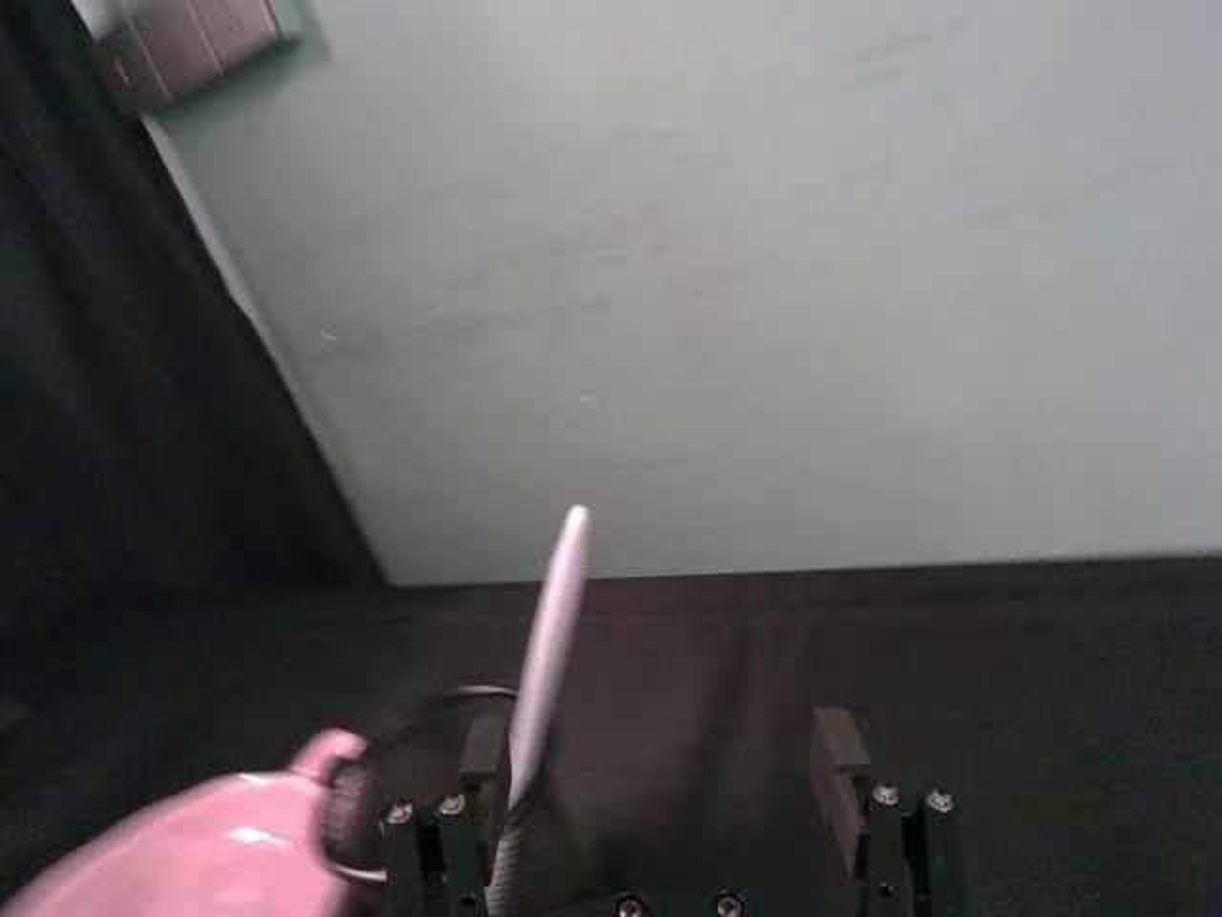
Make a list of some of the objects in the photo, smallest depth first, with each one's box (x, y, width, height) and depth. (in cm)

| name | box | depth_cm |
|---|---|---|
| pink bowl | [0, 730, 365, 187] | 37.0 |
| black curtain | [0, 0, 380, 638] | 92.9 |

